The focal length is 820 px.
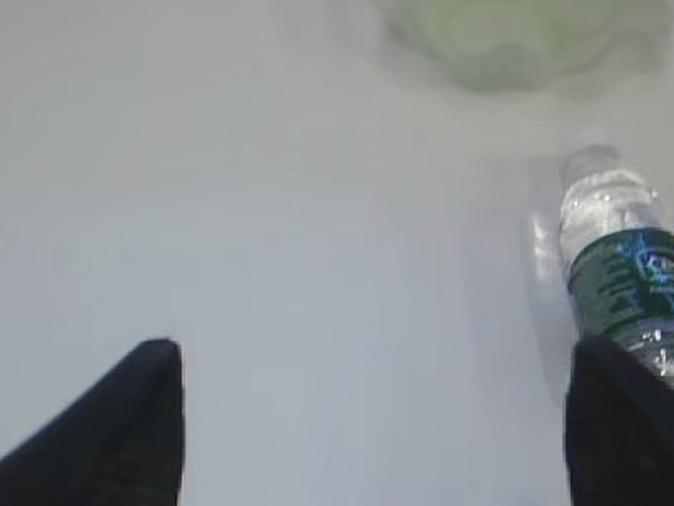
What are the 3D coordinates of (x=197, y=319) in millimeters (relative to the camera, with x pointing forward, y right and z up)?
(443, -74, -35)

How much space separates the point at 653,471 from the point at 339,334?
350 millimetres

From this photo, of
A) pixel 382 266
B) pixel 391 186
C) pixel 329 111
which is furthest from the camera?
pixel 329 111

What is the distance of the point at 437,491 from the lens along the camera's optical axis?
0.385 m

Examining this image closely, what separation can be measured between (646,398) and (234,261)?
0.381 m

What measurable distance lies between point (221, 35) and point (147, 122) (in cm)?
10.5

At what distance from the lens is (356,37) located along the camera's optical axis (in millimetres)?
603

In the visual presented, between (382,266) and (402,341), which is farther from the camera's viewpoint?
(382,266)

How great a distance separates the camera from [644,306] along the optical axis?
1.250 ft

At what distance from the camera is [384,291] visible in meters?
0.455

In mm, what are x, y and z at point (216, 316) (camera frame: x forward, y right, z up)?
(444, -64, -33)

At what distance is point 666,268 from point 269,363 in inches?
7.92

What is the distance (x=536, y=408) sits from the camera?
412 millimetres

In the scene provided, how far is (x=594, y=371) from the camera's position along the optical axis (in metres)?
0.106

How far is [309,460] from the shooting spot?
0.395 meters

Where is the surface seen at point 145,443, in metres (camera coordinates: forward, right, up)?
(0.104, -0.023, -0.023)

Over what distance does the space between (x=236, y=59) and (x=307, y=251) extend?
18.7cm

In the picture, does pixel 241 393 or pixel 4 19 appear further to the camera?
pixel 4 19

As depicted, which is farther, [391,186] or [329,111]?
[329,111]

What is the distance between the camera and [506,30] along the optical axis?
1.996 ft

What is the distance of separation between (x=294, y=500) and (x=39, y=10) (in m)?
0.429

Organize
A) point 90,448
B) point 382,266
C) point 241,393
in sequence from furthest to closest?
point 382,266 > point 241,393 > point 90,448

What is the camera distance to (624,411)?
0.097 meters
